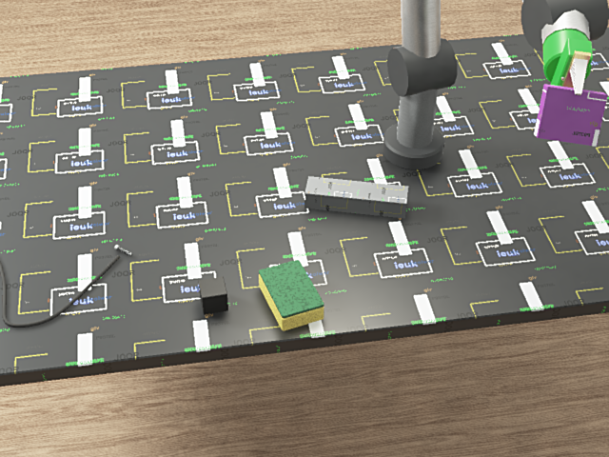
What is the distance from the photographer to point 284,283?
1.542m

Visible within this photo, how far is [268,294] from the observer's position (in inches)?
60.50

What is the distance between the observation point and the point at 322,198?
170.6 centimetres

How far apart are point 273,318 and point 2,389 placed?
94.8 centimetres

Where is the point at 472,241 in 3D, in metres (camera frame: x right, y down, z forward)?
(0.289, 0.022, 1.670)

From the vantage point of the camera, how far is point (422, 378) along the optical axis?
2236 mm

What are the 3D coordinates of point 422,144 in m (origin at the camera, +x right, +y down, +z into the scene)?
(0.218, -0.156, 1.798)

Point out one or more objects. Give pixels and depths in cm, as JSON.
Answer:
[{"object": "sponge", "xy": [291, 294], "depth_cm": 152.4}]

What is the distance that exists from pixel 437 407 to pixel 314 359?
0.307 meters

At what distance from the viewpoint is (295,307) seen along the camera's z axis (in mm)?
1505

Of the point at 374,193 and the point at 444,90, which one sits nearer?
the point at 374,193

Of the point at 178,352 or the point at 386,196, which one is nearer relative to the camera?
the point at 178,352

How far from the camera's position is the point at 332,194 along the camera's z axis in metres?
1.701

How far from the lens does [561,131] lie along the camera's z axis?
51.21 inches

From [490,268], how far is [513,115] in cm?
44.5

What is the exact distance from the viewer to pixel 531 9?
143.4 centimetres

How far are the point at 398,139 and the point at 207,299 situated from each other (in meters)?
0.523
